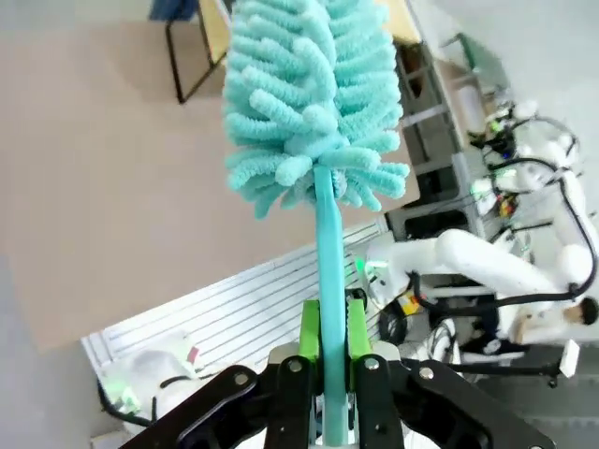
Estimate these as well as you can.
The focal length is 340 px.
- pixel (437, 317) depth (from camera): 123.6 centimeters
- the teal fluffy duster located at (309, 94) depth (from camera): 11.4 centimeters
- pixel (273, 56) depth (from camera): 11.1 centimeters
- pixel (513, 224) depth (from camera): 220.2 centimeters
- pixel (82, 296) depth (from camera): 48.1 centimeters
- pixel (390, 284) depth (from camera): 109.2 centimeters
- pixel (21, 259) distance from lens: 41.7 centimeters
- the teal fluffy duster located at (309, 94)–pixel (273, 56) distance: 1.9 centimeters
